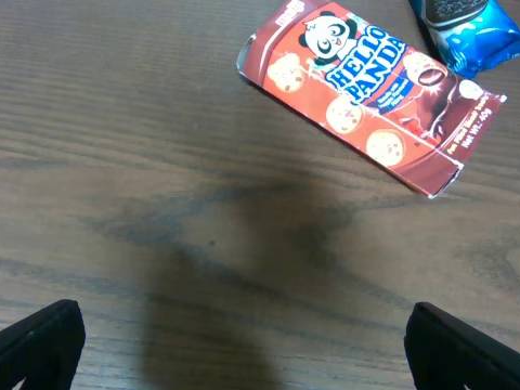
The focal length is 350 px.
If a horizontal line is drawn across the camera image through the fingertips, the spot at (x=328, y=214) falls above it.
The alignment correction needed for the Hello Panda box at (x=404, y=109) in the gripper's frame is 91 mm right and 29 mm up.
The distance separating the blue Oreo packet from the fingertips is 241 mm.
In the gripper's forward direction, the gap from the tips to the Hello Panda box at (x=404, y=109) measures 126 mm.
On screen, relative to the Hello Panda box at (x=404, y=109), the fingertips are lower.
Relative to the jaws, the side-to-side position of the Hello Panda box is 91 mm right.
